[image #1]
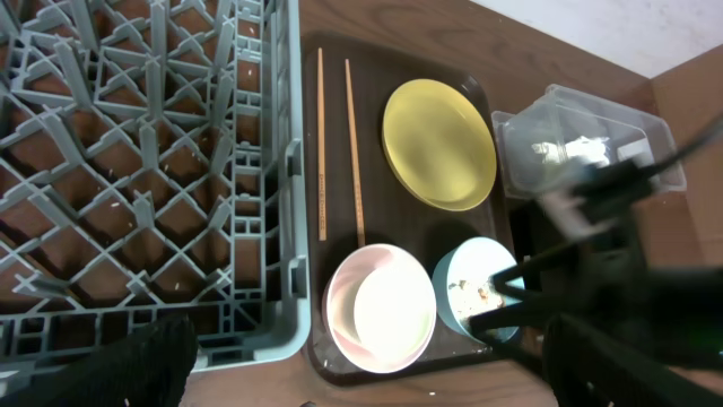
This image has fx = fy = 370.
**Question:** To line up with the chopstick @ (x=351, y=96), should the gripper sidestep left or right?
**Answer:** Left

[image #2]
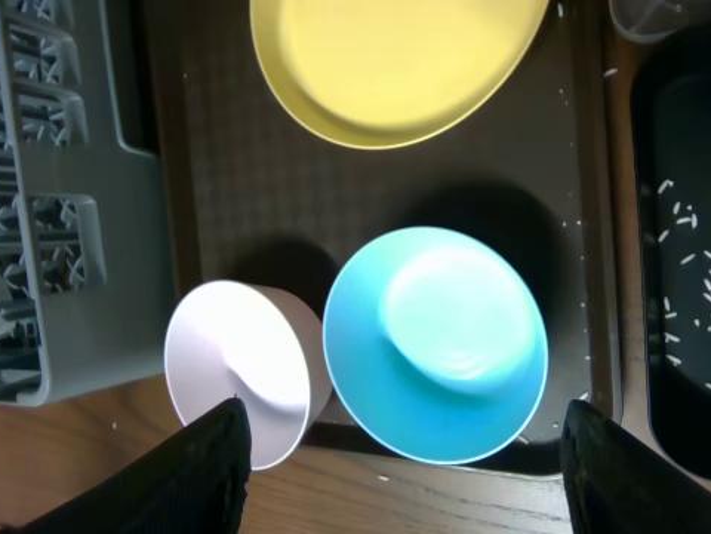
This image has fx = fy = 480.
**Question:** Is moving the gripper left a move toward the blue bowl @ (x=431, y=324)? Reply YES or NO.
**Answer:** NO

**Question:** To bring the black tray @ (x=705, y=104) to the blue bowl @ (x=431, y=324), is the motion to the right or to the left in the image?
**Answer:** Left

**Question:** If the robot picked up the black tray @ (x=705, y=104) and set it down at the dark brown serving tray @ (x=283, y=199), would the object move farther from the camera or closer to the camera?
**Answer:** Farther

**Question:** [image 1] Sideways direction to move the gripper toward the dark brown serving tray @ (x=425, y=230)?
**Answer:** Right

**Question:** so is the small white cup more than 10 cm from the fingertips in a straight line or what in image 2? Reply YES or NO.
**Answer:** YES

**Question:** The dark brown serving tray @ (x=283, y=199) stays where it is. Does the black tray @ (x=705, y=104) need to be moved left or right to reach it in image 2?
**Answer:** Left

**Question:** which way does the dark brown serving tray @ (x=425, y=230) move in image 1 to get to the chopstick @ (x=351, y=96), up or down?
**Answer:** Up

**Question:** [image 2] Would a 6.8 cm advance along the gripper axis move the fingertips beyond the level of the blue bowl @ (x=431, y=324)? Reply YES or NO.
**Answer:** NO

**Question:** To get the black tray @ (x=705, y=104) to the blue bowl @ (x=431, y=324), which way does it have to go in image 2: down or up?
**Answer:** Down

